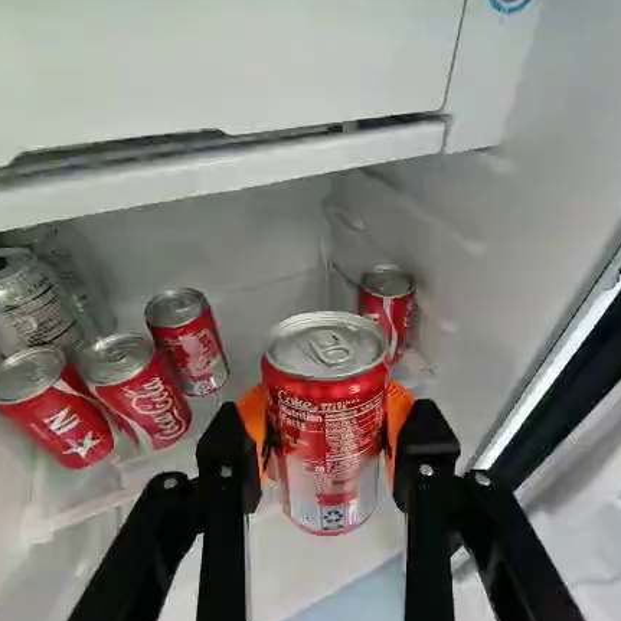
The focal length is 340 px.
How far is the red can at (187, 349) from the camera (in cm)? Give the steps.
True size ≈ 10.6 cm
Edge pixels: (170, 289), (202, 396)
Apparent size = √((202 - 170)² + (396 - 289)²) = 112 px
Distance = focal length × true size / apparent size = 340 × 10.6 / 112 = 32.2 cm
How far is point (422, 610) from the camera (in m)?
0.084
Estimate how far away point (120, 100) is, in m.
0.129
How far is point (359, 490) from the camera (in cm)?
16.7
